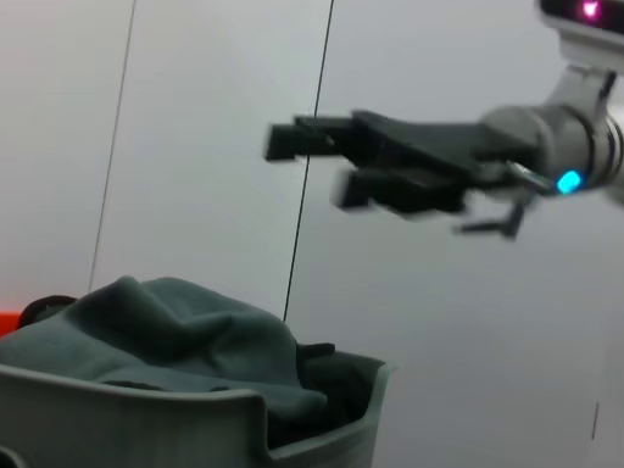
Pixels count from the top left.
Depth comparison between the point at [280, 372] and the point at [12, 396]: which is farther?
The point at [280, 372]
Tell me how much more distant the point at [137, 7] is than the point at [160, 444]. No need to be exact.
Approx. 333 mm
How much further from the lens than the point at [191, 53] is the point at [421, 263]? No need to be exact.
Approx. 198 mm
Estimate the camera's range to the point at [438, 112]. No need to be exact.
Approx. 961 mm
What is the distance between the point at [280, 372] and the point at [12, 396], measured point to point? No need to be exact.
Approx. 234 mm
